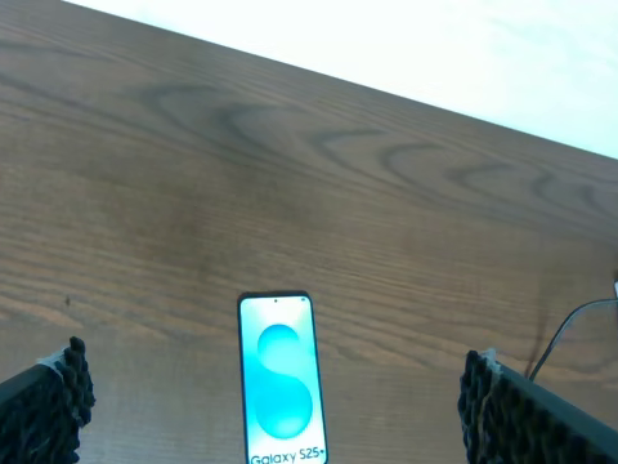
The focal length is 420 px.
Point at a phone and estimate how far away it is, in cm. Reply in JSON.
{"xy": [283, 418], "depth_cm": 38.0}
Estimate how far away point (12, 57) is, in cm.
42.8
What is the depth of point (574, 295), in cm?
53.9
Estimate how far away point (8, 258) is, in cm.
36.5
